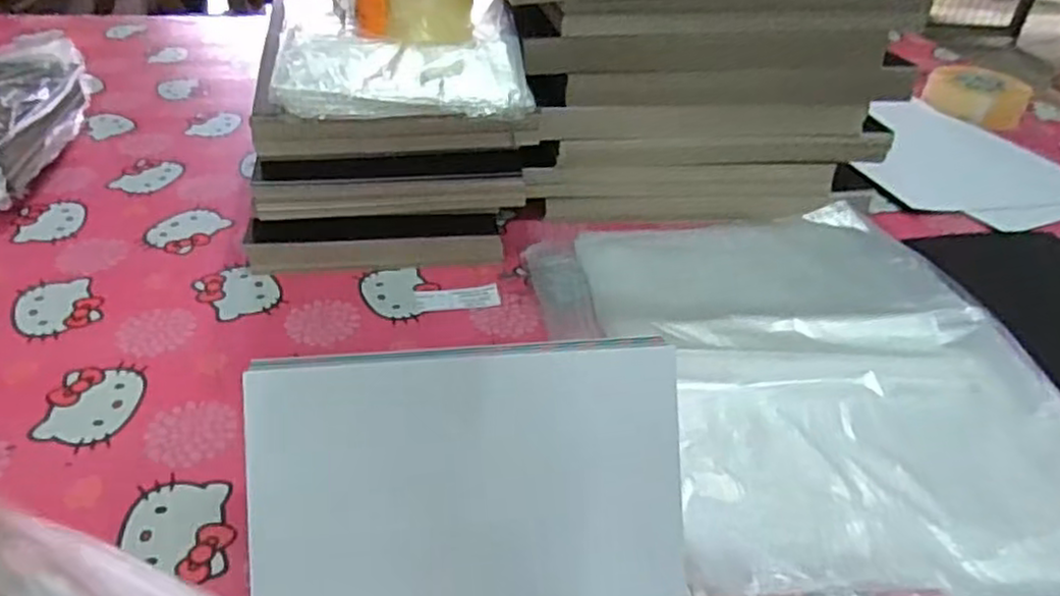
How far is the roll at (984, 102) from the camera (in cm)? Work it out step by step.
Opposite edges: (927, 76), (1025, 113)
Physical size ≈ 16.2 cm
Apparent size = √((1025 − 927)² + (113 − 76)²) = 105 px
Focal length ≈ 710 px
Depth = focal length × physical size ÷ apparent size = 710 × 16.2 ÷ 105 = 109.5 cm
